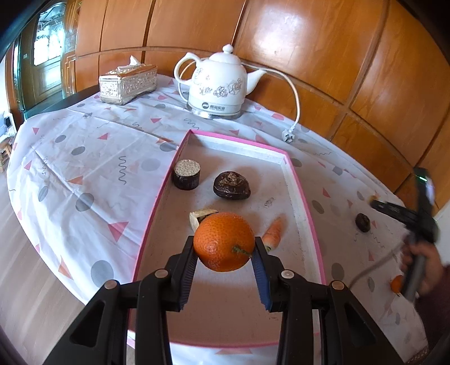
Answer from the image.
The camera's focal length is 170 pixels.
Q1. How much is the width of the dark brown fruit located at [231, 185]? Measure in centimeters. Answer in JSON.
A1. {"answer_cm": 4.8}

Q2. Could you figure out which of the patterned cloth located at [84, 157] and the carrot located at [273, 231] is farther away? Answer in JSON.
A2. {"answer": "patterned cloth"}

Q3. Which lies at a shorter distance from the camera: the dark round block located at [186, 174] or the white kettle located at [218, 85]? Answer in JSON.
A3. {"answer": "dark round block"}

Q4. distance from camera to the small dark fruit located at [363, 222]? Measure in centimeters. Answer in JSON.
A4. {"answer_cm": 26.5}

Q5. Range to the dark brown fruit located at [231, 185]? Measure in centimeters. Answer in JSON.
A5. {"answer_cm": 21.9}

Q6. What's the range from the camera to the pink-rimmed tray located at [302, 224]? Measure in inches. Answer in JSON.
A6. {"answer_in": 8.6}

